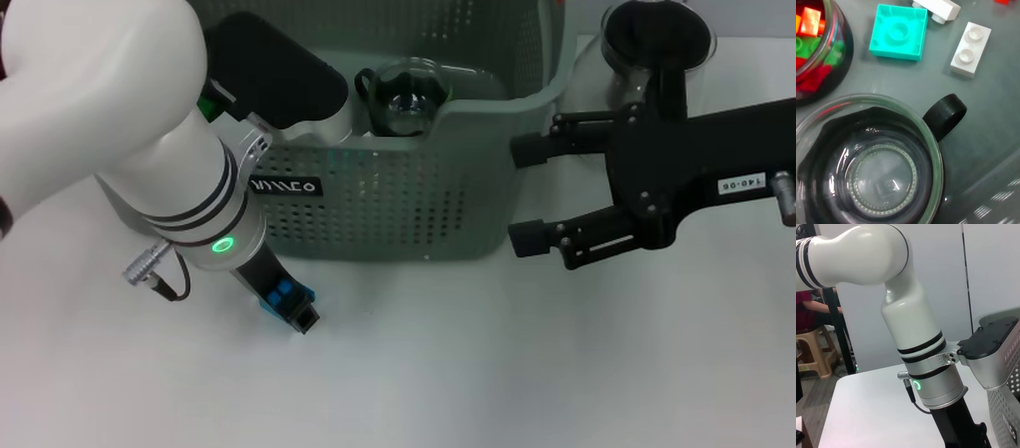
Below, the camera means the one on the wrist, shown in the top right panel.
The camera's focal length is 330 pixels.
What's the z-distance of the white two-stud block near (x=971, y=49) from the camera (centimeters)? Around 19.9 cm
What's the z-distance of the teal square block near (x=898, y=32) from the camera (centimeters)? Around 20.7 cm
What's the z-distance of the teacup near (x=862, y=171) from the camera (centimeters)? Around 18.8 cm
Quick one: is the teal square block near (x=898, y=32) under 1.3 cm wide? No
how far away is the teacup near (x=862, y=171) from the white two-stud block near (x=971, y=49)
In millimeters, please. Around 96 mm
